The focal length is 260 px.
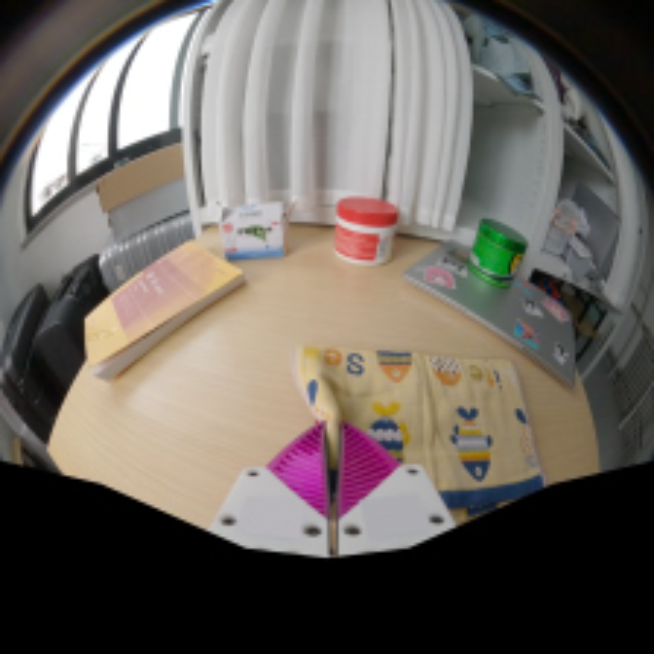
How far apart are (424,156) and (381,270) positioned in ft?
0.713

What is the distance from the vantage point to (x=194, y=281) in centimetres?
31.1

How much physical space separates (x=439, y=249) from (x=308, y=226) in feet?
0.876

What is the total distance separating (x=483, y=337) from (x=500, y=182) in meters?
0.592

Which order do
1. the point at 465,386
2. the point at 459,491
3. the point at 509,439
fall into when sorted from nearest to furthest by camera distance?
the point at 459,491 < the point at 509,439 < the point at 465,386

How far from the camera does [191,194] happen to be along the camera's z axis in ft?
1.490

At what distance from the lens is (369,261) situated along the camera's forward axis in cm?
37.7

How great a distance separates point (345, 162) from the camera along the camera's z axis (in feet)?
1.267

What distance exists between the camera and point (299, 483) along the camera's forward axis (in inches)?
3.53

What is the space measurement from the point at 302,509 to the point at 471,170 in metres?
1.055

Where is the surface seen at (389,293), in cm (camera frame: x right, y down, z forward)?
(8.5, -4.5, 34.0)

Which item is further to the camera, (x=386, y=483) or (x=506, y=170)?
(x=506, y=170)

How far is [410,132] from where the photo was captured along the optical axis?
29.7 centimetres

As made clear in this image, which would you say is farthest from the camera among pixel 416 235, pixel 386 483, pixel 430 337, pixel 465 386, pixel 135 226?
pixel 135 226

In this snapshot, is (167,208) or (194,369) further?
(167,208)

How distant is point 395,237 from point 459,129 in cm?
26.0

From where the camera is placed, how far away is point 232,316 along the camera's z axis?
0.971 ft

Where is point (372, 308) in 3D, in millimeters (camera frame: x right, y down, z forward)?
(56, -23, 316)

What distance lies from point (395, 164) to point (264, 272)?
0.272 meters

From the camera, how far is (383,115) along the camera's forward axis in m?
0.291

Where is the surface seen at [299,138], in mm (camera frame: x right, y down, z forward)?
(-45, -298, 323)

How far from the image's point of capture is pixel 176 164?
0.537 metres

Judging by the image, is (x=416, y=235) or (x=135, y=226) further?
(x=135, y=226)
